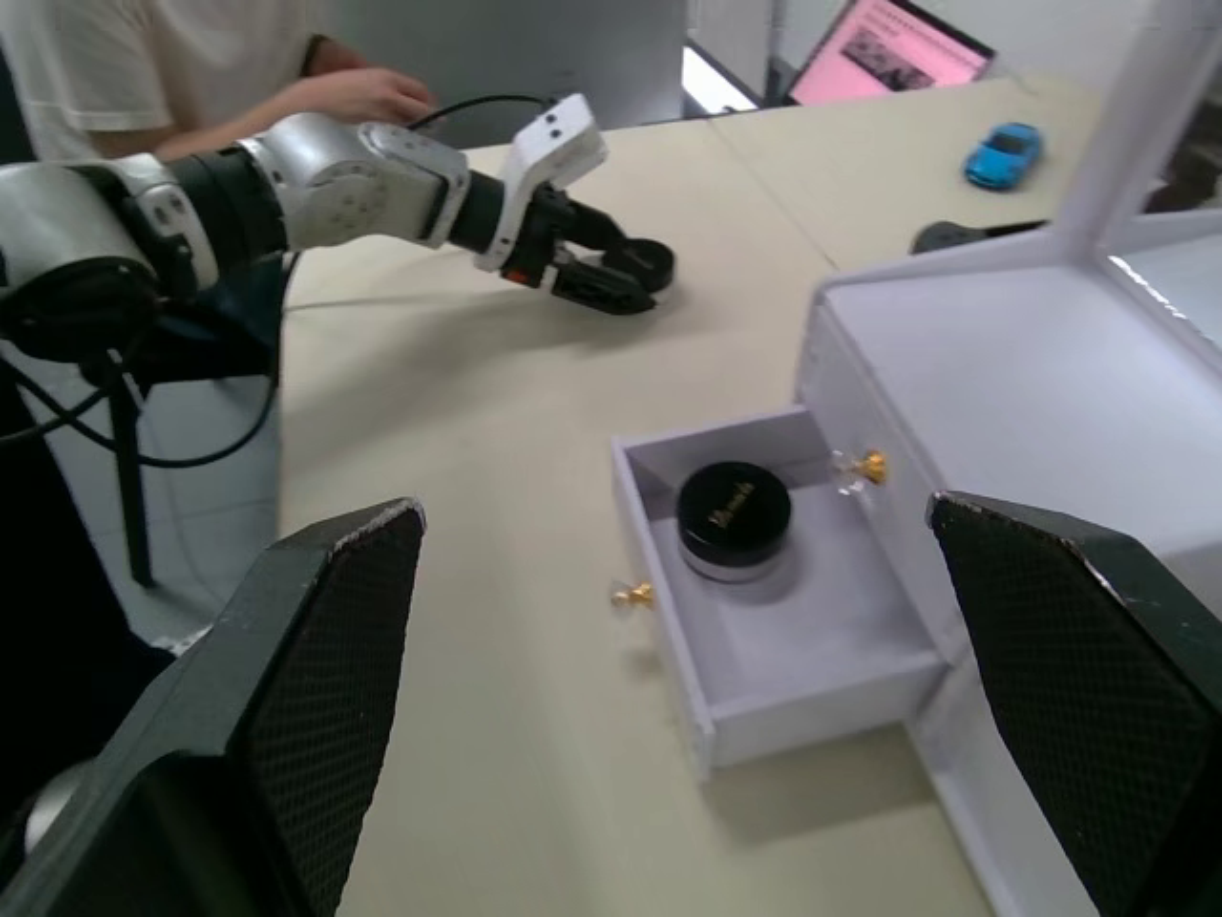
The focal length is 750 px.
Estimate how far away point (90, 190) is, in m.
0.327
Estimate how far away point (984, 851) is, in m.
0.267
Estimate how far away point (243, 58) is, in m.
0.841
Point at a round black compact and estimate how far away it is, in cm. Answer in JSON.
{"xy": [736, 507], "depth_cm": 33.7}
